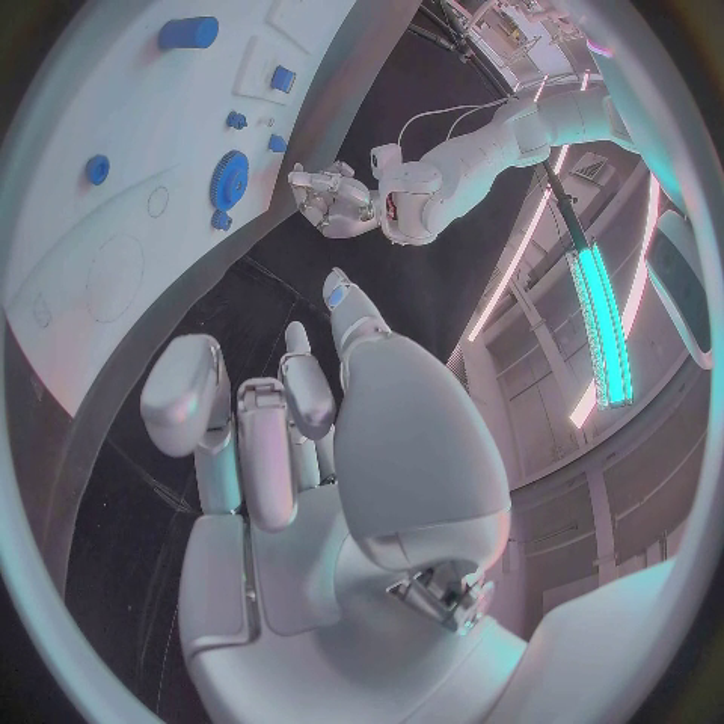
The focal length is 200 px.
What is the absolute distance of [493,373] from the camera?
2524mm

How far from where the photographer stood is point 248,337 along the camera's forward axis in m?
0.758

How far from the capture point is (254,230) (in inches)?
13.26

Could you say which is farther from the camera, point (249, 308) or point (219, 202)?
point (249, 308)

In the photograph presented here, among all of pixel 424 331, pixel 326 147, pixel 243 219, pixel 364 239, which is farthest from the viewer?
pixel 424 331

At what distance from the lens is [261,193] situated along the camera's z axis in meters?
0.284

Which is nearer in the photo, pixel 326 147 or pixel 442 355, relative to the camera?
pixel 326 147

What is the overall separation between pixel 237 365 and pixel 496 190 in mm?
1611

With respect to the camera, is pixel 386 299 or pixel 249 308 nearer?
pixel 249 308

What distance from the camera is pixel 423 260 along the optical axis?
1068 mm

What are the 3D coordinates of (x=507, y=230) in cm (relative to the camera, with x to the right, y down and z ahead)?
(101.1, -70.5, 102.2)

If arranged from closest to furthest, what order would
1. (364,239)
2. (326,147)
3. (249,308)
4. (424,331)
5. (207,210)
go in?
(207,210), (326,147), (249,308), (364,239), (424,331)

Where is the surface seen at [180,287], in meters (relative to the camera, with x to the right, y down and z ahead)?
(-0.221, -0.076, 0.194)

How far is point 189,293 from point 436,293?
120.8 centimetres

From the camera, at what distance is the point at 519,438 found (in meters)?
2.104

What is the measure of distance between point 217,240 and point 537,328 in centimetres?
294.4

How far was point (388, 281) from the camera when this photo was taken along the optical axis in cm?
109.8

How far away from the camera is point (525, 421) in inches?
84.33

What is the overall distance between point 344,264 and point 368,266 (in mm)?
132

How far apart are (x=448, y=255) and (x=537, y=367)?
7.808ft

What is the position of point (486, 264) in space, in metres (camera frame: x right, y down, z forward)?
(0.852, -0.508, 1.107)

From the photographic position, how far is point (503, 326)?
102.56 inches

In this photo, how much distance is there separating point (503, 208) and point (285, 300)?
1.405 m
